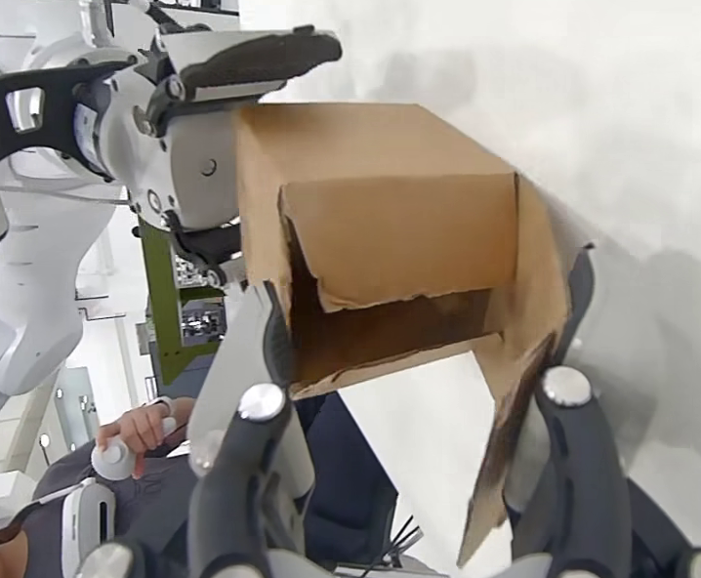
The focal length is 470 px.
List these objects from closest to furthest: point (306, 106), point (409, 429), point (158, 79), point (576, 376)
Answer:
1. point (576, 376)
2. point (306, 106)
3. point (158, 79)
4. point (409, 429)

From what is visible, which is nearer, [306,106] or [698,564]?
[698,564]

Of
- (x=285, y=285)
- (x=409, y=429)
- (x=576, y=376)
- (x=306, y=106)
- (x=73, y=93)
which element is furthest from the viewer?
(x=409, y=429)

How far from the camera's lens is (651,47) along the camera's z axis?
3.75 inches

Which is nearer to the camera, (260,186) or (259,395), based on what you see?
(259,395)

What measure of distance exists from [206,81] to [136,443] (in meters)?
0.815

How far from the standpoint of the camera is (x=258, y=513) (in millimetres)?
75

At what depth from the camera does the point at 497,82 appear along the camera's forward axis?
0.501ft

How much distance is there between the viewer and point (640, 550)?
0.217ft

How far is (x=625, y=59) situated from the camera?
0.337ft

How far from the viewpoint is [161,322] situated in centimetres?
103.4

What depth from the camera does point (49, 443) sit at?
493.2 centimetres

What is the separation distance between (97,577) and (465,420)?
17.1 cm

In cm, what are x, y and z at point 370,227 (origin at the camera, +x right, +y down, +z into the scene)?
(0.5, -1.7, 13.0)

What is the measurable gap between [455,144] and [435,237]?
0.144 feet

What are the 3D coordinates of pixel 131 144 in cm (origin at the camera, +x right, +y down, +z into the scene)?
(-10.0, -6.7, 22.8)

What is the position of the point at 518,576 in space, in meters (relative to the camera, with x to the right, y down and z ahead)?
(0.023, 0.040, 0.061)

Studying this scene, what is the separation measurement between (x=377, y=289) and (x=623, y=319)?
0.067 metres

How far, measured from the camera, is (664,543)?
0.216 feet

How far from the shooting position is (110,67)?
244mm

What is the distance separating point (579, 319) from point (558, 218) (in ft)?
0.190

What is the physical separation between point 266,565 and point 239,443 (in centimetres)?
2.4

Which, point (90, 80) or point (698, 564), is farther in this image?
point (90, 80)
